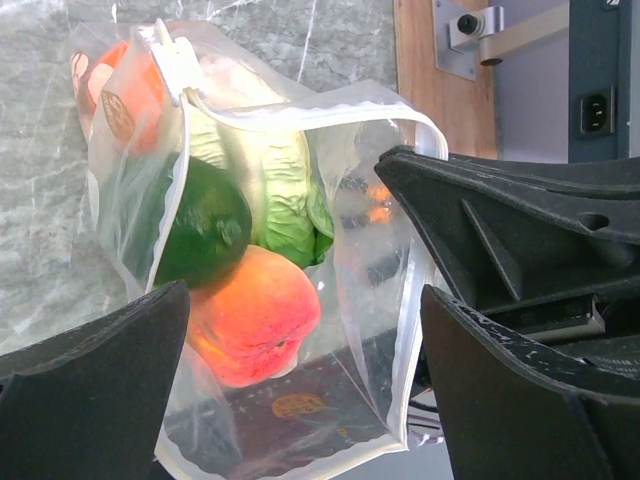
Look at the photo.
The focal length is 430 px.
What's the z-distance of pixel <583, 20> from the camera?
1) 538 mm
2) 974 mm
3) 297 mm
3) 297 mm

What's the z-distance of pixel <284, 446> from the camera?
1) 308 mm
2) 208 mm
2) 208 mm

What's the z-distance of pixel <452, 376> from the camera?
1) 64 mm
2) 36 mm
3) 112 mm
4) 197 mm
3) 112 mm

